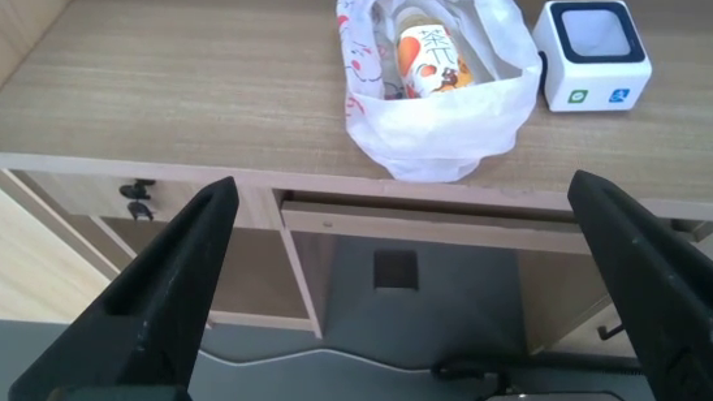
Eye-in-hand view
Query: Depth reading at the drawer at (x=427, y=225) (cm)? Use a full sentence.
Result: The distance between the camera and the drawer at (x=427, y=225) comes out to 51.1 cm.
Query: How far do you reckon pixel (x=148, y=55) is from pixel (x=400, y=341) (cm)? Use a full sentence.
Result: Pixel (x=400, y=341) lies at a distance from pixel (x=148, y=55) of about 79.7 cm.
Query: the depth at pixel (x=632, y=179) (cm)? Use a full sentence.
Result: Pixel (x=632, y=179) has a depth from the camera of 42.6 cm.
